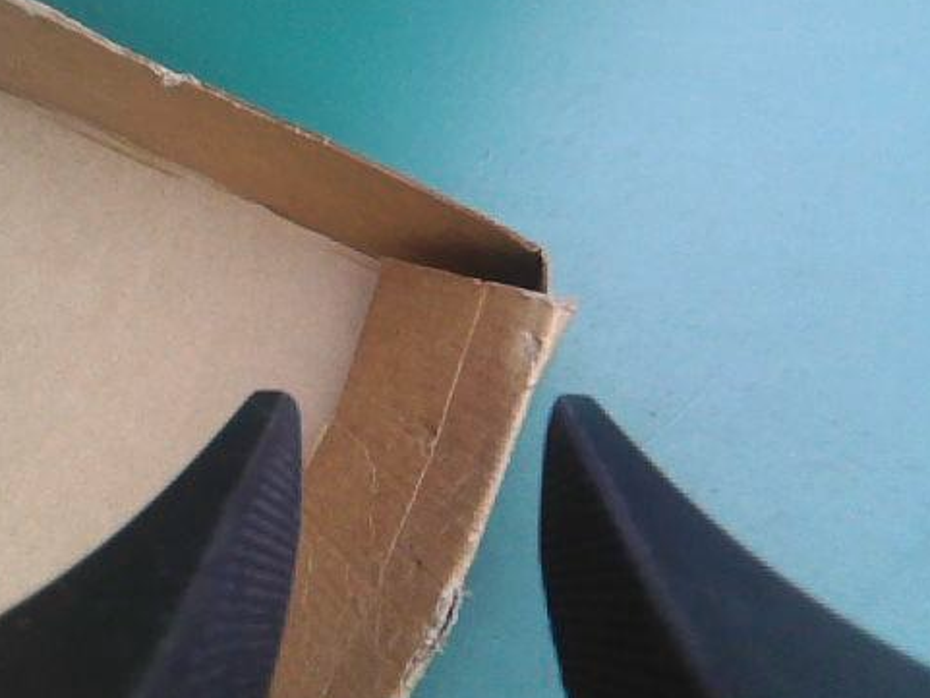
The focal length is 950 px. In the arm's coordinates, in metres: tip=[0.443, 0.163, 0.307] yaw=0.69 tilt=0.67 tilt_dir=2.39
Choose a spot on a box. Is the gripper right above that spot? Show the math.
Box: pixel (66, 250)
Where the gripper would land: (471, 490)
Offset right in the image ≈ -0.146 m
Offset up in the image ≈ 0.081 m
Image right, in the arm's axes = (cos(yaw), sin(yaw)) = (cos(0.69), sin(0.69)) = (0.771, 0.637)
Image up, in the arm's axes = (-sin(yaw), cos(yaw)) = (-0.637, 0.771)
Move = offset right × image right + offset up × image up = -0.146 × (0.771, 0.637) + 0.081 × (-0.637, 0.771) = (-0.164, -0.031) m
Goal = tip + move = (0.443, 0.163) + (-0.164, -0.031) = (0.279, 0.132) m
Length of the move = √((-0.164)² + (-0.031)²) = 0.167 m
Lined up (within 0.02 m)? 0.167 ≥ 0.02, so no
